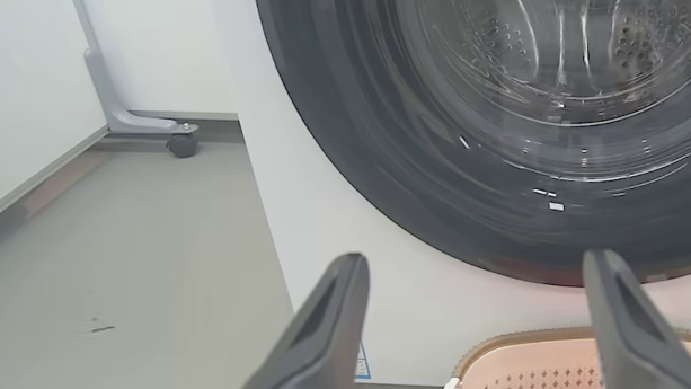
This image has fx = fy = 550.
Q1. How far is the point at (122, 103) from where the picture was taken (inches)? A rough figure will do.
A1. roughly 51 in

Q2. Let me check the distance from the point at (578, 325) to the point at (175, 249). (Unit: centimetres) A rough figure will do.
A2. roughly 67 cm

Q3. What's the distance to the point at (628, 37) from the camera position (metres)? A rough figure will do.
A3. roughly 0.40 m

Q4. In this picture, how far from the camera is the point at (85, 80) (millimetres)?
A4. roughly 1175 mm

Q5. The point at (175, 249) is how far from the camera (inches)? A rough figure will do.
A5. roughly 38 in

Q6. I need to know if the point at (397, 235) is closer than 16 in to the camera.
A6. no

